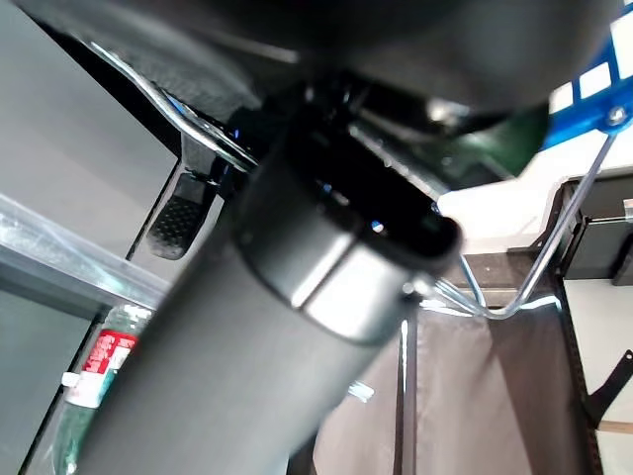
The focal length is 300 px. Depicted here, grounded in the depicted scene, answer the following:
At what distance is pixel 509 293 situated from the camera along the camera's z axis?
1.07 m

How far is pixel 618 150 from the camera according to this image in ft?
2.18

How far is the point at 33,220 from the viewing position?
0.28 meters

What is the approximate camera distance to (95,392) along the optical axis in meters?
0.35

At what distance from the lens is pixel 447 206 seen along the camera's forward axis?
3.114ft

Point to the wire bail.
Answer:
[537,272]

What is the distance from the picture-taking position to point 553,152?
0.71 metres

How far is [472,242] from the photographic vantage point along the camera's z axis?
1096mm
